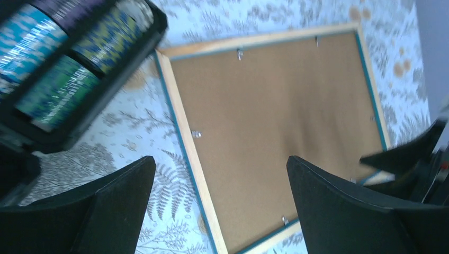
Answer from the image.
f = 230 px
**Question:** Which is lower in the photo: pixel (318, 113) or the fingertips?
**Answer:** In the photo, the fingertips appear lower than pixel (318, 113).

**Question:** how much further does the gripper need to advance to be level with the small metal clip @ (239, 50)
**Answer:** 0.264m ahead.

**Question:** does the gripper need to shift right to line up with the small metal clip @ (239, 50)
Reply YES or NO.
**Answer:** YES

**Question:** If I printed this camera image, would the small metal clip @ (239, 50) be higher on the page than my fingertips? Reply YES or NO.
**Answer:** YES.

